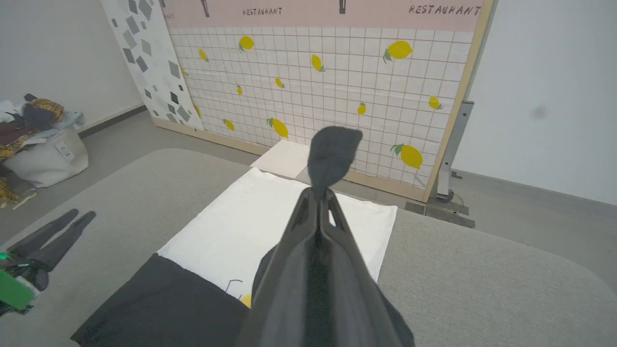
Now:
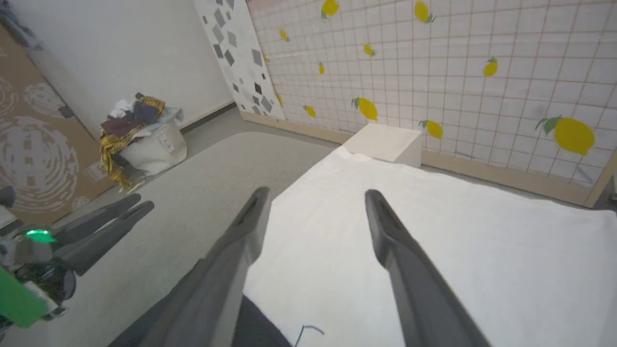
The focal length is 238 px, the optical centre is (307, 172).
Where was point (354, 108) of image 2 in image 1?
[268, 126]
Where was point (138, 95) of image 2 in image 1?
[28, 97]
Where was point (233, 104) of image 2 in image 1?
[143, 108]
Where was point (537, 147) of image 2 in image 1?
[392, 163]
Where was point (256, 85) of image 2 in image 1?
[173, 94]
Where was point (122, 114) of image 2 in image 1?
[10, 119]
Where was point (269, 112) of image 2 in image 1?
[186, 121]
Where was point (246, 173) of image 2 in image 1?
[175, 189]
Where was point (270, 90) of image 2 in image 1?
[188, 101]
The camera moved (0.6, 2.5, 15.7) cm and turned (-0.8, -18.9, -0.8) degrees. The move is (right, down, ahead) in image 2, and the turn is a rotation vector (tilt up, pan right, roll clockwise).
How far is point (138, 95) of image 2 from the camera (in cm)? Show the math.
Match in image 1: (28, 97)
Lens distortion: too large to triangulate
Estimated depth ~ 129.0 cm
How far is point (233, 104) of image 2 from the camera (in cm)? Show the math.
Match in image 1: (143, 108)
Lens distortion: small
Without the rotation = (143, 108) rotated by (0.8, 18.9, 0.8) degrees = (241, 112)
Disparity in x = 241 - 233 = 8 px, too small to triangulate
Estimated depth ~ 199.6 cm
